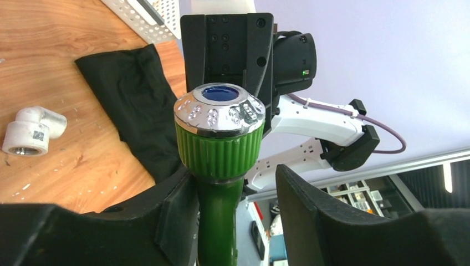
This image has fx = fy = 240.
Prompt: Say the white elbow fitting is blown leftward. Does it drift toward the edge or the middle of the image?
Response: the edge

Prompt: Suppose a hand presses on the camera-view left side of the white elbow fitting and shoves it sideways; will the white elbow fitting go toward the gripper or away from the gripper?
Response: toward the gripper

